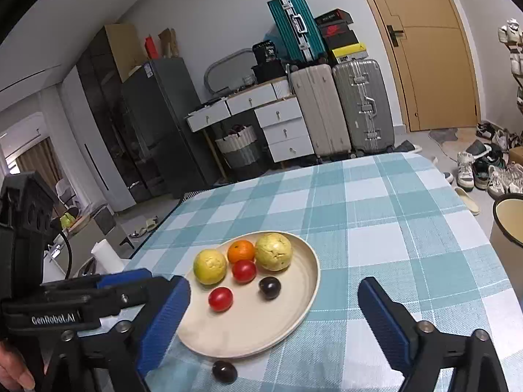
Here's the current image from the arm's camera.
Operator: If a tape measure were stretched from the tomato at pixel (x=244, y=270) to the black refrigerator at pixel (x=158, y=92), which way would it unroll in the image, right or left?
Robot: left
Operator: Which has fewer pixel columns between it and the image's left edge: the tomato at pixel (x=244, y=270) or the black refrigerator?
Robot: the black refrigerator
Operator: Rotate this image 180 degrees: would the tomato at pixel (x=244, y=270) then appear lower than the black refrigerator?
Robot: no
